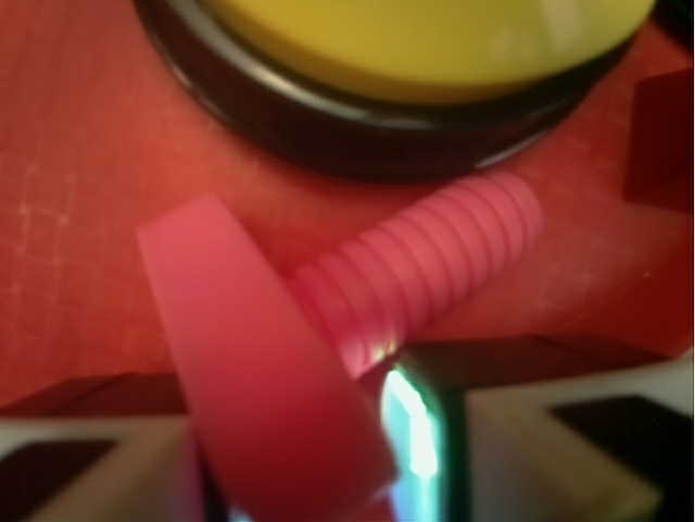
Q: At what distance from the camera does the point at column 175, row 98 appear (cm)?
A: 6.4
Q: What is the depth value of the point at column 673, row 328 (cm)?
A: 6.6
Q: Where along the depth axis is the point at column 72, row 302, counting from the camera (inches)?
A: 2.7
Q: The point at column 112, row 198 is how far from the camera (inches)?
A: 2.6
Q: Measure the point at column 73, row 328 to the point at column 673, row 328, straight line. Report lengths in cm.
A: 12.2
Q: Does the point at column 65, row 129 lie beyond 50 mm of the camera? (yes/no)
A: Yes.
